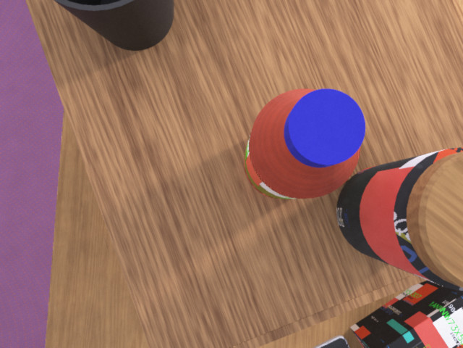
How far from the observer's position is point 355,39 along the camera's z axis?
0.288 meters

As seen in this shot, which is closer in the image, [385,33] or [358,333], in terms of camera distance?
[385,33]

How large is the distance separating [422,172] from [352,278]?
0.417 ft

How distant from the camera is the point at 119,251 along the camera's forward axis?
27.7 cm

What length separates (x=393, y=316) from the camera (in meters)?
0.520

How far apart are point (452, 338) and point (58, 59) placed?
1.763ft

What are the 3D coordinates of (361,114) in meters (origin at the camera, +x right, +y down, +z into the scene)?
(0.051, -0.023, 0.145)

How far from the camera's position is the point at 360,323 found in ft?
1.819

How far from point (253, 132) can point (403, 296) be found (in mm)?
489

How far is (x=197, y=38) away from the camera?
0.288 m

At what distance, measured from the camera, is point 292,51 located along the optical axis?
0.288 m

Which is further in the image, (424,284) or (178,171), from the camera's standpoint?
(424,284)

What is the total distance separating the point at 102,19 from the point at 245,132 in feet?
0.406

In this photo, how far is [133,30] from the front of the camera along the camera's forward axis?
242 millimetres

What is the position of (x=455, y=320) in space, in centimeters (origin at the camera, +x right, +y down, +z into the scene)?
(28.3, 18.4, 46.8)

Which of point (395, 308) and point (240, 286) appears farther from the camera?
point (395, 308)

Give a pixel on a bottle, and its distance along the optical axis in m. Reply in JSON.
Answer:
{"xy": [309, 138], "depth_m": 0.144}

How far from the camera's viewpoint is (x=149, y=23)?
243mm
